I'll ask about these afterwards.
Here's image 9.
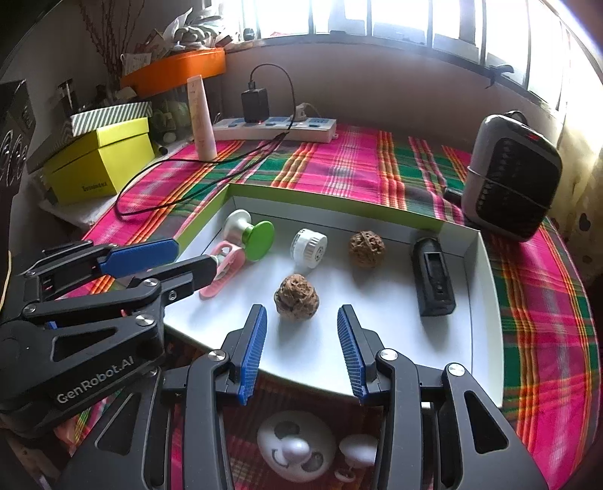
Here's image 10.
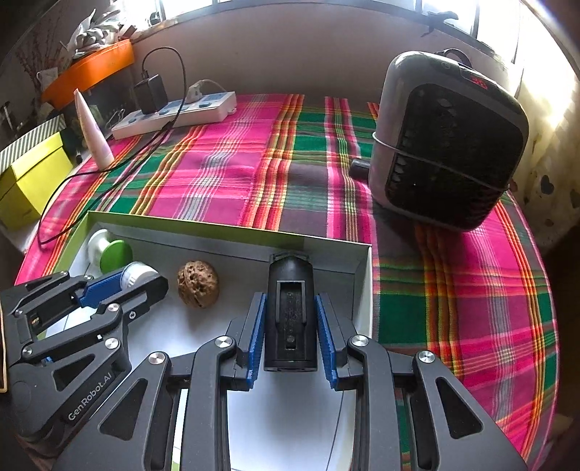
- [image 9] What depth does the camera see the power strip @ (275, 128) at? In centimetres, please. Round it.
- The camera is 37cm from the power strip @ (275, 128).
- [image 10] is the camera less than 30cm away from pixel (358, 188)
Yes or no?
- yes
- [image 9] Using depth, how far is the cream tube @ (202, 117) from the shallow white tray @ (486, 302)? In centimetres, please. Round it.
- Just about 41cm.
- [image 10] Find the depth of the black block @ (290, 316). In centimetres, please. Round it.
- Around 10cm.
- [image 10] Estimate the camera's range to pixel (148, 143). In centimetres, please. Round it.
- The depth is 26cm.
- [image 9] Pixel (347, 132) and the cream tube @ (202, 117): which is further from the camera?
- That's pixel (347, 132).
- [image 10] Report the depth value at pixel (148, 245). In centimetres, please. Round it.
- 16cm, roughly.
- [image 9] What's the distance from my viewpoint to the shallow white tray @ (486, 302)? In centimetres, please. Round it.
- About 12cm.
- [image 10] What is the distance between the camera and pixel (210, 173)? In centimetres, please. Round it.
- About 21cm.
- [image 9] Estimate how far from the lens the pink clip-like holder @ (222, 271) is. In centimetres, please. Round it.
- About 17cm.
